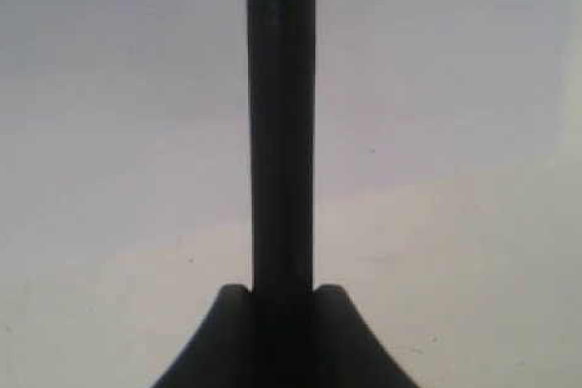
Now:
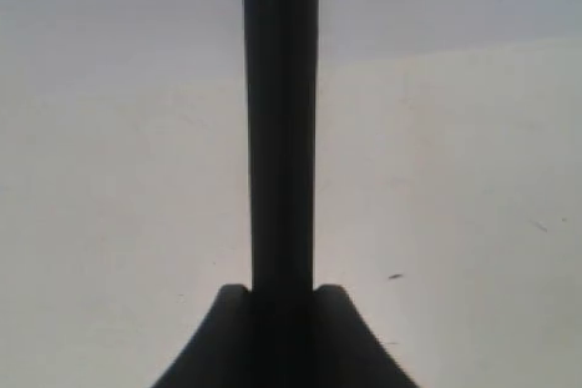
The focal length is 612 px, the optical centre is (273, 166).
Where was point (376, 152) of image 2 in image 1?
hidden
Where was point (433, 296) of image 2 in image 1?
out of view
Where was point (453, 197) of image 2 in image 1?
hidden
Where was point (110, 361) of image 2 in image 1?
out of view
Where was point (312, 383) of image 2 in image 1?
on the gripper
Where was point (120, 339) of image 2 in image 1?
out of view
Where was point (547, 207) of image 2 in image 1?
[416, 336]
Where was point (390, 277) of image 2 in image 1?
out of view
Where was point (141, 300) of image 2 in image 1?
out of view
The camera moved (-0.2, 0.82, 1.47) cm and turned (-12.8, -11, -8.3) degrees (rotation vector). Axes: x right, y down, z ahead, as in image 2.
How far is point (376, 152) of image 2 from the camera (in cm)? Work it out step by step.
Match in image 1: hidden, so can't triangulate
Estimated depth ≈ 18.8 cm
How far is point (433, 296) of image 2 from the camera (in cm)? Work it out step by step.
Match in image 1: out of view, so can't triangulate
Estimated depth ≈ 22.9 cm
